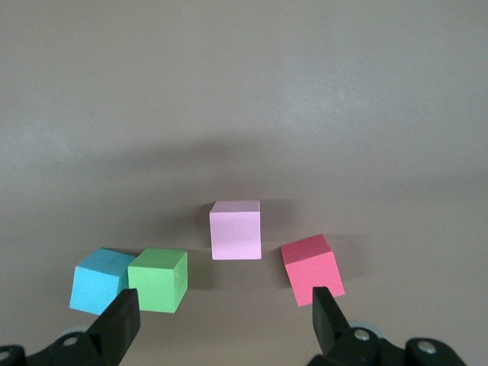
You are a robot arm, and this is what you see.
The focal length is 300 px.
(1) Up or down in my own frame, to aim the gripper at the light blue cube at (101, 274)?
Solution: It's down.
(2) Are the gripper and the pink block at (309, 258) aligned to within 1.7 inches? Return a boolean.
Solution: False
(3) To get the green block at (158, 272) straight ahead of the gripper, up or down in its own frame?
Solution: Shift down.
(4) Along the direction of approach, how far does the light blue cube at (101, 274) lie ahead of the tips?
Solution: 7.9 inches along the approach axis.
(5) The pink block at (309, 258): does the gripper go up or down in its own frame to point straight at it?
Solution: Shift down.
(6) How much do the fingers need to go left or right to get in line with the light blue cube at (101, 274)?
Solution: Just about 6.7 inches to the left.
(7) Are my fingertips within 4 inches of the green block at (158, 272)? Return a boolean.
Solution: False
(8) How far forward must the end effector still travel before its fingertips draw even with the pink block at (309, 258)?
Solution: 7.3 inches along the approach axis.
